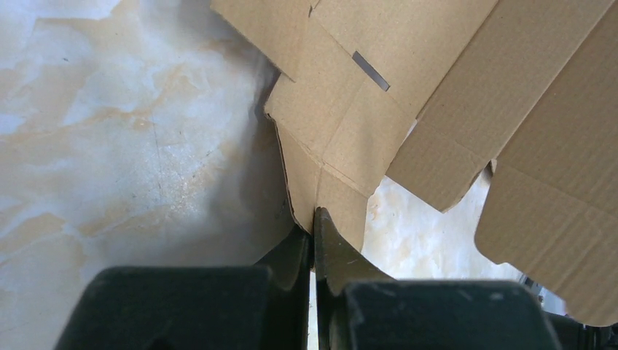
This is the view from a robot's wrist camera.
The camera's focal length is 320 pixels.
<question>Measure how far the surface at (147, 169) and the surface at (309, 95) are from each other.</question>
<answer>80 mm</answer>
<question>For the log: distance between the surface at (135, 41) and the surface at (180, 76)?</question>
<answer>17 mm</answer>
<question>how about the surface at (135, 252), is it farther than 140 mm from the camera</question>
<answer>no</answer>
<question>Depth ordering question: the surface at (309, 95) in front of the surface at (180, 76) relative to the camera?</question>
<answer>no</answer>
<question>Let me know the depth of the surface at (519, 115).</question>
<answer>169 mm</answer>
